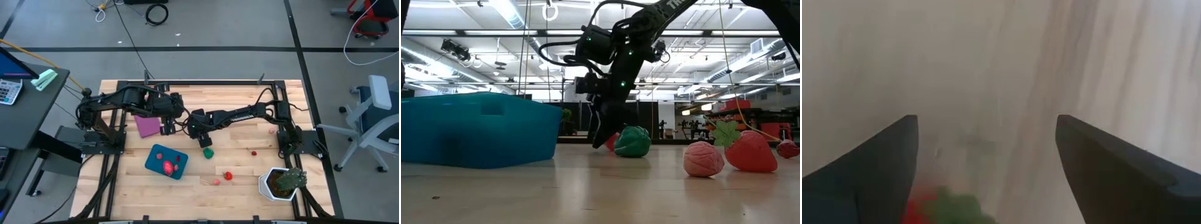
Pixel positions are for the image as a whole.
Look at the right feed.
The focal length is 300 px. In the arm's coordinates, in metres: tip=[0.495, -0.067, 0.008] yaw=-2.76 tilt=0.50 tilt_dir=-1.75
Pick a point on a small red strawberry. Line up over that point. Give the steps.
Small red strawberry: at (937, 215)
Spot straight below the gripper: (978, 119)
Offset right in the picture: about -0.017 m
Offset up in the picture: about -0.037 m
Picture right, in the arm's axes = (cos(yaw), sin(yaw)) = (cos(-2.76), sin(-2.76)) = (-0.928, -0.372)
Picture up, in the arm's axes = (-sin(yaw), cos(yaw)) = (0.372, -0.928)
Move = offset right * picture right + offset up * picture up = -0.017 * (-0.928, -0.372) + (-0.037) * (0.372, -0.928) = (0.002, 0.041) m
Target = tip + move = (0.495, -0.067) + (0.002, 0.041) = (0.497, -0.026) m
Length of the move = sqrt(0.002^2 + 0.041^2) = 0.041 m
Lined up to begin with (within 0.02 m)? 0.041 >= 0.02, so no
